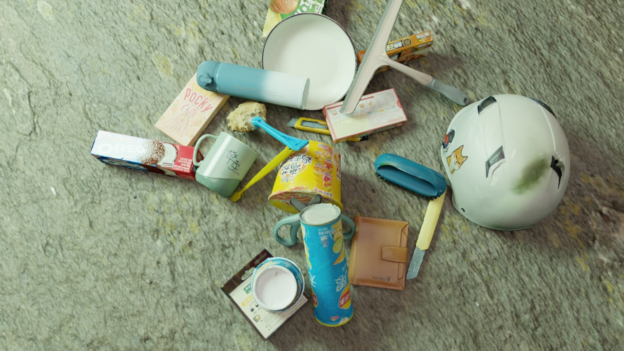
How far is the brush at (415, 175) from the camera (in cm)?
85.8
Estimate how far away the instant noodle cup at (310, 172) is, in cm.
83.8
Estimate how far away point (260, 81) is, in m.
0.847
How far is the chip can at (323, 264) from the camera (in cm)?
77.0
